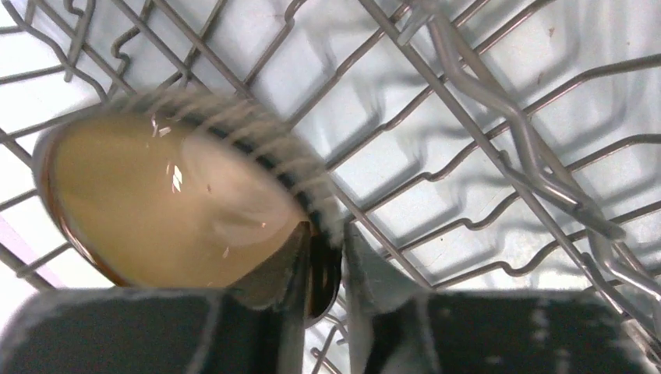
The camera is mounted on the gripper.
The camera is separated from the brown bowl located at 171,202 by 0.154 meters.
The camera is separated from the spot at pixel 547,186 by 0.139 meters.
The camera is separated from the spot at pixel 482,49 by 0.122 meters.
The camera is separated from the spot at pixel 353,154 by 0.163 meters.
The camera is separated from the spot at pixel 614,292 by 0.152 meters.
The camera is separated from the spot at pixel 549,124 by 0.127 meters.
